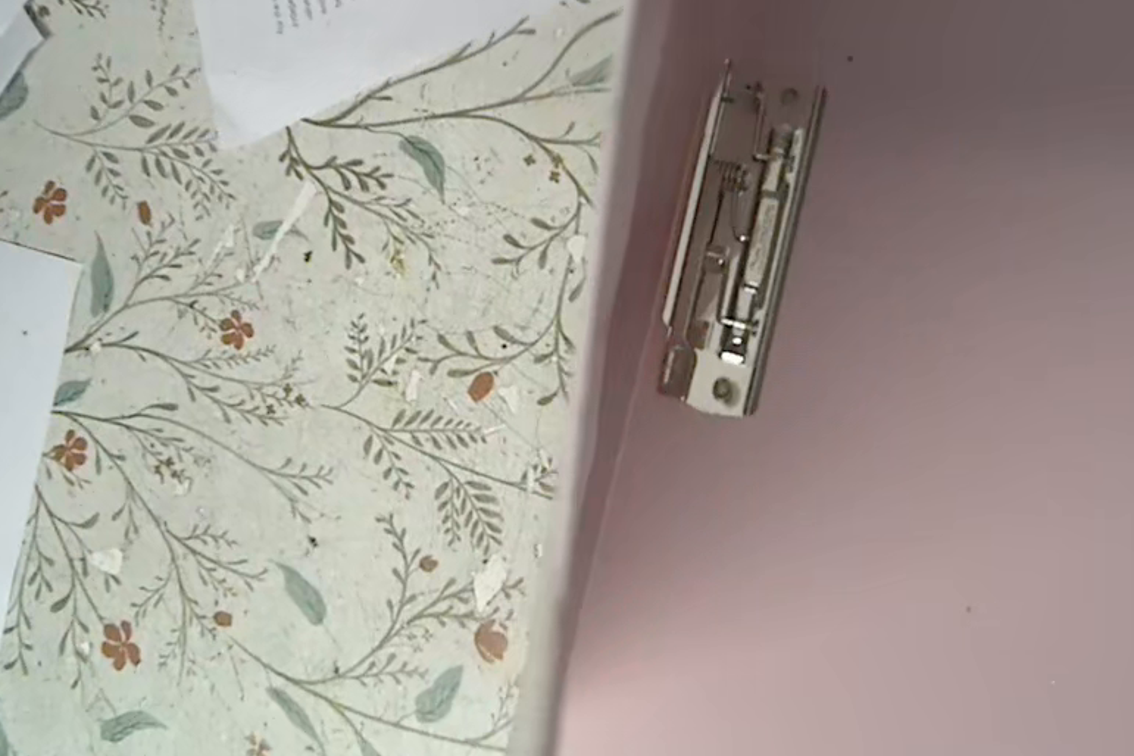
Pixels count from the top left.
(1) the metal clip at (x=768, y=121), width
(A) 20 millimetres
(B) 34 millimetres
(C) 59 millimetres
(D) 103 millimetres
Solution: (B)
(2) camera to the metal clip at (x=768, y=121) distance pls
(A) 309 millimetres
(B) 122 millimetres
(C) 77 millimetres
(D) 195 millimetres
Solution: (A)
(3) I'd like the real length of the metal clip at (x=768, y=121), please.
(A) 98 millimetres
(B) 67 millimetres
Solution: (A)
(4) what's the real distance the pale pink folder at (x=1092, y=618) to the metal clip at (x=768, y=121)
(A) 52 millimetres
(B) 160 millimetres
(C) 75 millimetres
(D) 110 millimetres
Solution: (B)
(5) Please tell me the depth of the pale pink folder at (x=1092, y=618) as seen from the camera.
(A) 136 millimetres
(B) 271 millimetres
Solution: (B)
